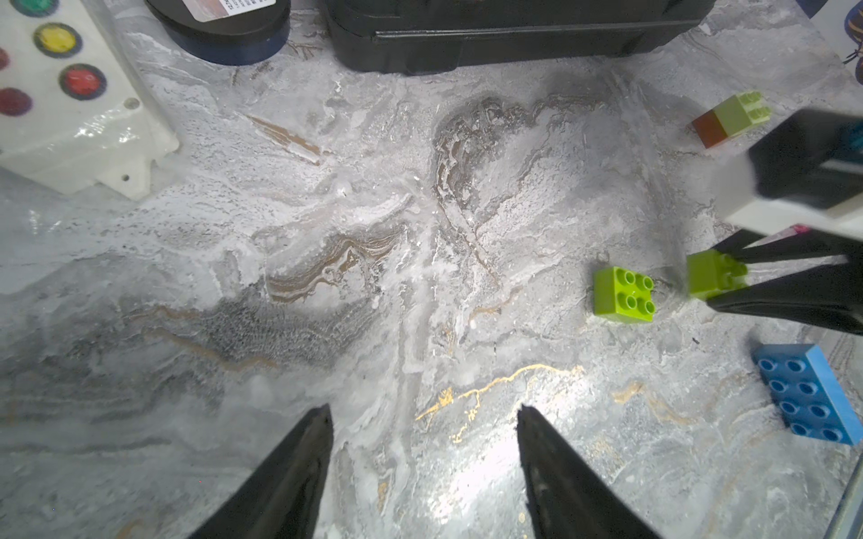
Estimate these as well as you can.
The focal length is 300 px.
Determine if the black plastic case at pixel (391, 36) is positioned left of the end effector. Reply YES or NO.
YES.
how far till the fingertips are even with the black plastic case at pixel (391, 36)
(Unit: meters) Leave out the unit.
0.156
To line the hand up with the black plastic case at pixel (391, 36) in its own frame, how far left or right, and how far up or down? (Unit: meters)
0.020 left and 0.116 up
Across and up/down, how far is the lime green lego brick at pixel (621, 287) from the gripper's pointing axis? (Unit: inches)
5.3 right and 1.0 down
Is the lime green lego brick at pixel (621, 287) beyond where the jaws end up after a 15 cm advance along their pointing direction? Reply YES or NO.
NO.
